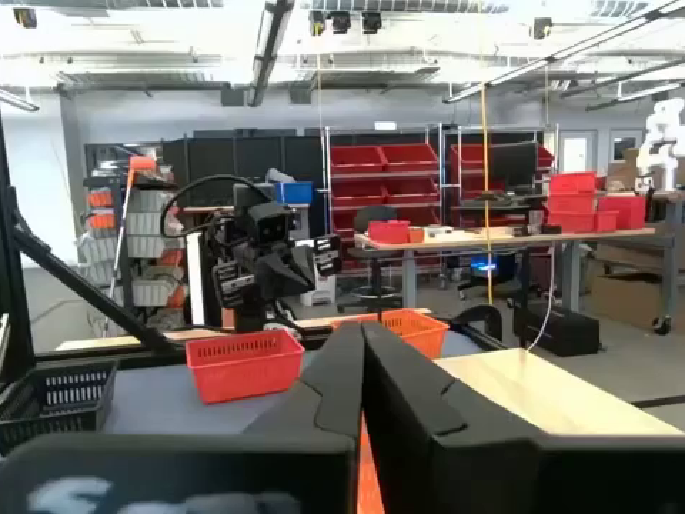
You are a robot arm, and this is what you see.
Moving the black basket located at [59, 400] over to the red basket located at [246, 364] requires a horizontal shift in the frame to the right.
Since the red basket located at [246, 364] won't move, the orange basket located at [423, 336] must go to the left in the image to meet it.
